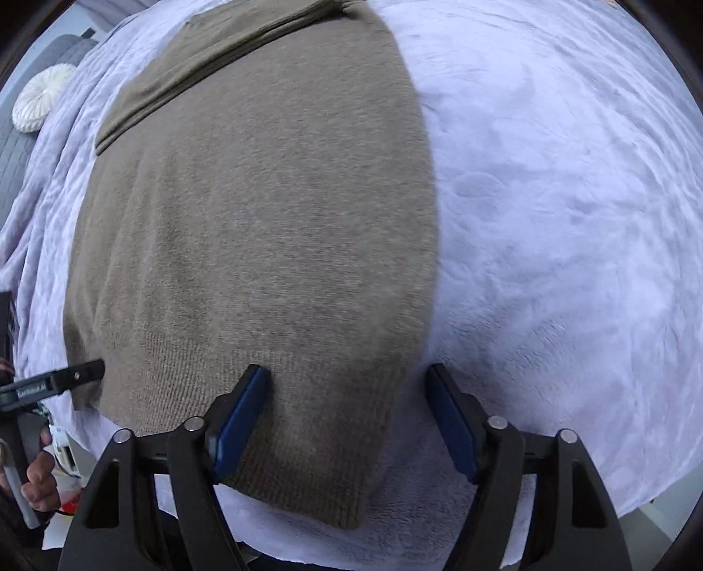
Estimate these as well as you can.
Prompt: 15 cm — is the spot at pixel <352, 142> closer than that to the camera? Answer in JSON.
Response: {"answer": true}

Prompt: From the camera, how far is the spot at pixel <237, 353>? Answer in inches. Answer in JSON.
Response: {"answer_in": 4}

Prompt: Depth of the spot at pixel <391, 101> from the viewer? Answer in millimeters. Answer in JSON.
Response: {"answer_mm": 112}

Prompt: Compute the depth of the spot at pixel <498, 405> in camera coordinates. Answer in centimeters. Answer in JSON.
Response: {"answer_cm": 9}

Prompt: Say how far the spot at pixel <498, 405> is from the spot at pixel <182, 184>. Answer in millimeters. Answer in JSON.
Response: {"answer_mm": 204}

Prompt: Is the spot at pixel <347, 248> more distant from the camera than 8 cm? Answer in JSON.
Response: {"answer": true}

